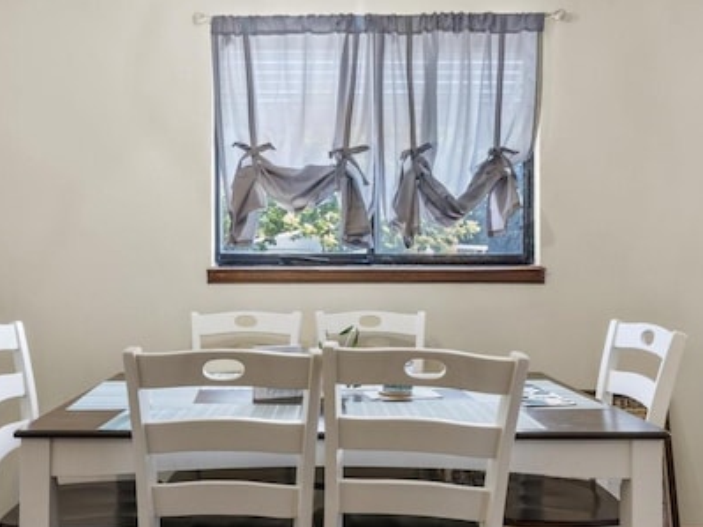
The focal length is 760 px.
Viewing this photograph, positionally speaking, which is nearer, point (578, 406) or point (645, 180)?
point (578, 406)

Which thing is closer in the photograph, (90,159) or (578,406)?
(578,406)

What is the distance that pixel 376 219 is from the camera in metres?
3.15

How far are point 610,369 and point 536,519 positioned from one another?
84 centimetres

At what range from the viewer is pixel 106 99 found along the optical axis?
10.3 ft

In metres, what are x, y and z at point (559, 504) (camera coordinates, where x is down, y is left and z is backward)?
(0.66, -0.57, -2.06)

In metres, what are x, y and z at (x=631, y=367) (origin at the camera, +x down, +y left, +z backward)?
(0.43, -1.15, -3.10)

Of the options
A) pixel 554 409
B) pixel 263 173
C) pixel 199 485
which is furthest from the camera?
pixel 263 173

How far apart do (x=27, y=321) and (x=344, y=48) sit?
1.71 metres

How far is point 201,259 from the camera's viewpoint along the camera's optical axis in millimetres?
3122

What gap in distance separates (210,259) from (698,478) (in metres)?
2.19

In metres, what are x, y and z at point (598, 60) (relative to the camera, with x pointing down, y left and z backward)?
(-0.83, -1.01, -3.11)

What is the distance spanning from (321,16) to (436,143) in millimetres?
697

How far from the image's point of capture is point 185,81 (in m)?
3.13

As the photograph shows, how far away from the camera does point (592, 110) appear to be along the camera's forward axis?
3.11m

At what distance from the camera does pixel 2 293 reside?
10.2ft

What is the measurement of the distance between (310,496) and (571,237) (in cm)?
186

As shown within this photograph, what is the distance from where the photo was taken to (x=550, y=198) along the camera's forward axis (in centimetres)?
311

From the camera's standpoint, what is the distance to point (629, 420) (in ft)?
6.32

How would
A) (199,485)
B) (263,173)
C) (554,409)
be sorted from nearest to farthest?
(199,485) < (554,409) < (263,173)

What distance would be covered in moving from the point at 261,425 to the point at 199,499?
224mm

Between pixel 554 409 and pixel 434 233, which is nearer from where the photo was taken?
pixel 554 409

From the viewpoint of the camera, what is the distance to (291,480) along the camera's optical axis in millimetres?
2464
